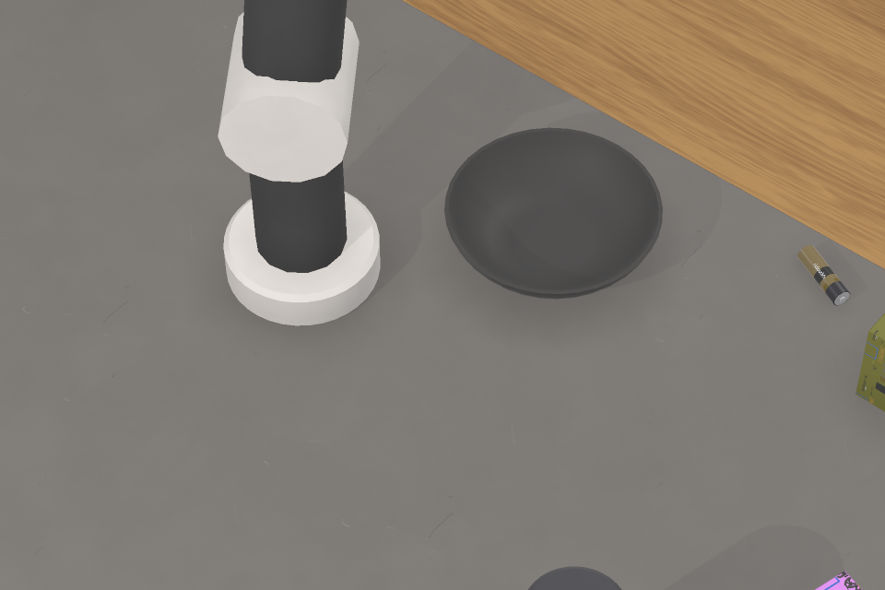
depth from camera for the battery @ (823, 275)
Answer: 1.84 m
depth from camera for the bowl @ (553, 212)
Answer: 1.89 m
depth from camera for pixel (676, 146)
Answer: 2.90 m
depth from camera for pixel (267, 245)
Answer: 1.80 m
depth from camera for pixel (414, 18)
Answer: 2.02 m
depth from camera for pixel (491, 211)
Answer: 1.88 m
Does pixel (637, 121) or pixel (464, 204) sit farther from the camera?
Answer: pixel (637, 121)
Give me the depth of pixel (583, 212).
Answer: 1.89 m
